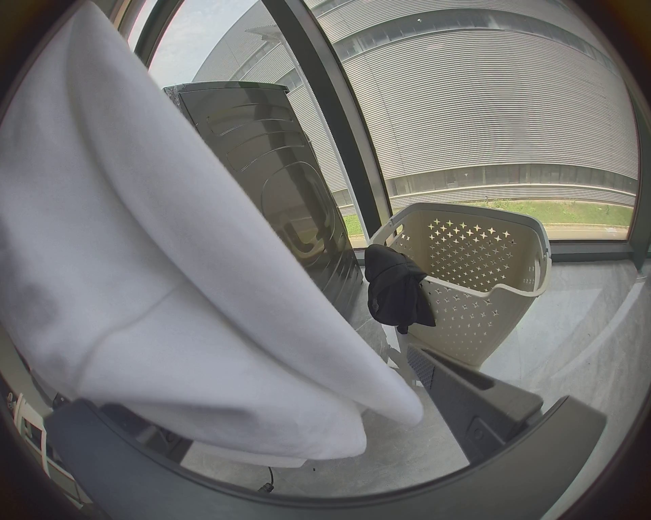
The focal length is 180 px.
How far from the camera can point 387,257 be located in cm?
36.8

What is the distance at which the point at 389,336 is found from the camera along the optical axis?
528 mm

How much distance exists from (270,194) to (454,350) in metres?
0.622

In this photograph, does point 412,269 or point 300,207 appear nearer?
point 412,269

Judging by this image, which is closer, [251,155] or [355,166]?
[251,155]

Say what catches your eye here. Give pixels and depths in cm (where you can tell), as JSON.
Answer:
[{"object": "cloth", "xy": [170, 284]}, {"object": "cream laundry basket", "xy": [488, 271], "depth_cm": 40.4}, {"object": "black garment", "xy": [396, 291], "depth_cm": 36.2}]

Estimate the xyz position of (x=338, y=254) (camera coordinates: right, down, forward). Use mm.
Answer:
(47, -23, 653)

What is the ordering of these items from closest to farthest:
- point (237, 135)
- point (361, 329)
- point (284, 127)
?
point (237, 135), point (284, 127), point (361, 329)

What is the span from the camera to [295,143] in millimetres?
457

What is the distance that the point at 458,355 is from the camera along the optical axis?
1.226 feet

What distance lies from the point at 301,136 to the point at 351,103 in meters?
0.206

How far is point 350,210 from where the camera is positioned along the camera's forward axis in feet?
2.288

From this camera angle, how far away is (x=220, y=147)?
10.79 inches

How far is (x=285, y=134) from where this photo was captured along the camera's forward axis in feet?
1.375

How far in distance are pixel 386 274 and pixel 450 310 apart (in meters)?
0.162

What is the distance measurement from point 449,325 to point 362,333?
1.000ft

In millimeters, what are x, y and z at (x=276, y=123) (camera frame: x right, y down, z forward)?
(-133, -369, 390)

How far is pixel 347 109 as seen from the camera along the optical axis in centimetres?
43.7
